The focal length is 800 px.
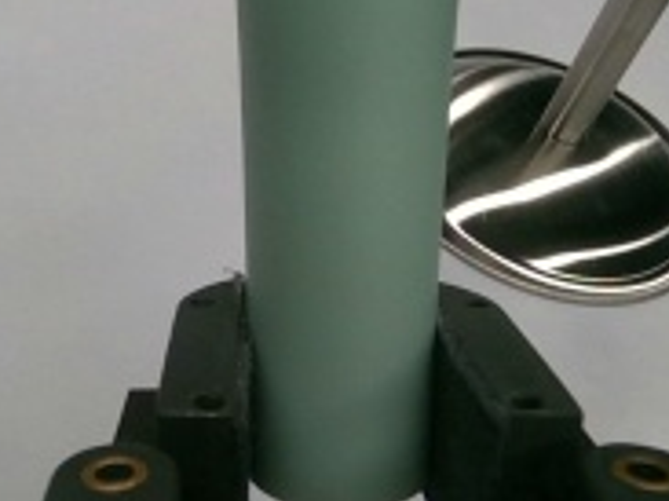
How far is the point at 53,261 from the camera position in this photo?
26.2cm

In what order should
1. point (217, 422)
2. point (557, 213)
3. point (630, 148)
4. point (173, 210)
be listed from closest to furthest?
point (217, 422) < point (173, 210) < point (557, 213) < point (630, 148)

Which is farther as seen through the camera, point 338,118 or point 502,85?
point 502,85

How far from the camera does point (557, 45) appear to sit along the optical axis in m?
0.416

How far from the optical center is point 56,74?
12.61 inches

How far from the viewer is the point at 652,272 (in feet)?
1.047

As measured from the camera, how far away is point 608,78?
1.053ft

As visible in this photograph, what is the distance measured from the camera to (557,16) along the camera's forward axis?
1.417ft

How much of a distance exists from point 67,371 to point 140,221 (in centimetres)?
6.7

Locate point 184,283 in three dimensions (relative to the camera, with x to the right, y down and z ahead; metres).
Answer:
(-0.052, 0.011, 0.269)

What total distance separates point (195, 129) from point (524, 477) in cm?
26.3

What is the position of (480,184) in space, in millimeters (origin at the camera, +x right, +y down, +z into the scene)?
(57, -26, 328)

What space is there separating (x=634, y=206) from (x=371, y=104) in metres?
0.286

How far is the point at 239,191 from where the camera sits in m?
0.303

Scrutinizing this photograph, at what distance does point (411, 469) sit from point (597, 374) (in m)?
0.209

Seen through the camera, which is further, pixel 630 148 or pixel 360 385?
pixel 630 148

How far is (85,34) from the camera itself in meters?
0.341

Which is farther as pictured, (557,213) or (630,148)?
(630,148)

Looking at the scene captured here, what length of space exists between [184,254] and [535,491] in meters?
0.214

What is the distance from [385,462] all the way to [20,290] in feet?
0.634

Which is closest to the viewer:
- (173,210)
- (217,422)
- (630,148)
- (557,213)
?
(217,422)

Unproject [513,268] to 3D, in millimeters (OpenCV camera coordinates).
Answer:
(65, 7, 304)

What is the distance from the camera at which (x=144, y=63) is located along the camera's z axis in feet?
1.105
